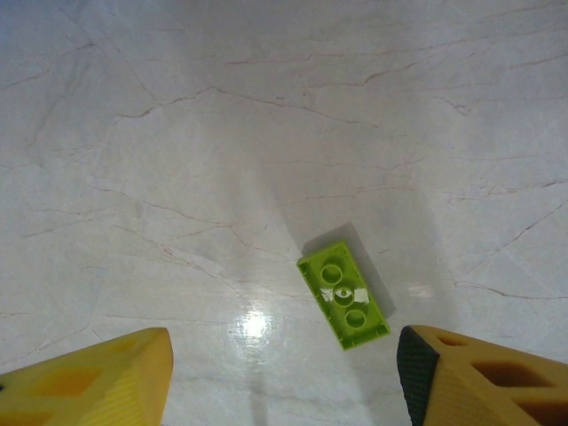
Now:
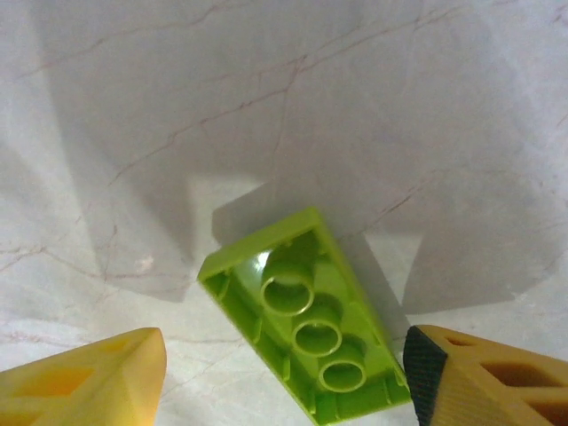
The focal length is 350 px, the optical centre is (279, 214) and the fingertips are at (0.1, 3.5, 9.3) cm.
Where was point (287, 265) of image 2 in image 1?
[332, 262]
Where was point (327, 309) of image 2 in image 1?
[348, 283]
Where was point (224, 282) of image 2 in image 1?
[306, 267]
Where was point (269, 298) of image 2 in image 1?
[324, 276]
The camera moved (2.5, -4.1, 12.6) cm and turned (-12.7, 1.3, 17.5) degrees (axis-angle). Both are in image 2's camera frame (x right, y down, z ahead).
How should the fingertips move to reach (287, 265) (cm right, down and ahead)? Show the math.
In image 1: (332, 262)
Lens distortion: small
Without the rotation = (332, 262) rotated by (12.7, -1.3, -17.5) degrees = (324, 168)
Parallax in y = 168 - 265 = -97 px
Pixels from centre = 168 - 214 = -46 px
Depth = (focal length · move down - pixels from centre · move ahead) / parallax = (350 · (-4.1) - (-46) · 12.6) / (-97) = (-1435 - (-579.6)) / (-97) = -855.4 / (-97) = 8.8 cm
Right of the camera = (x - centre x) · depth / focal length = (287 - 279) · 8.8 / 350 = 0.2 cm
Down from the camera = (y - centre y) · depth / focal length = (265 - 214) · 8.8 / 350 = 1.3 cm
From the fingertips = (right, down, depth) - fingertips = (0.2, 1.3, 8.8) - (0.1, 3.5, 9.3) = (0.1, -2.2, -0.5) cm
Between the fingers? no
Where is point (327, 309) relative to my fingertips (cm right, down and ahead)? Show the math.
In image 1: (348, 283)
Lens distortion: small
Without the rotation = (348, 283) rotated by (12.7, -1.3, -17.5) degrees = (345, 183)
Parallax in y = 183 - 309 = -126 px
Pixels from centre = 183 - 214 = -31 px
Depth = (focal length · move down - pixels from centre · move ahead) / parallax = (350 · (-4.1) - (-31) · 12.6) / (-126) = (-1435 - (-390.6)) / (-126) = -1044.4 / (-126) = 8.3 cm
Right of the camera = (x - centre x) · depth / focal length = (327 - 279) · 8.3 / 350 = 1.1 cm
Down from the camera = (y - centre y) · depth / focal length = (309 - 214) · 8.3 / 350 = 2.3 cm
From the fingertips = (right, down, depth) - fingertips = (1.1, 2.3, 8.3) - (0.1, 3.5, 9.3) = (1.0, -1.2, -1.0) cm
Between the fingers? maybe
